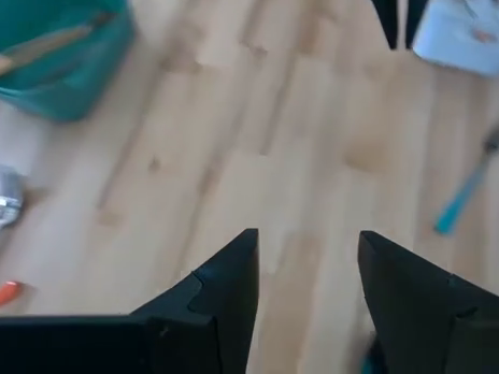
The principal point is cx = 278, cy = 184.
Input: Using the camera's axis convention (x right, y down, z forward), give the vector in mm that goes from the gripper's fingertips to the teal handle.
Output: (177, 19, 269)
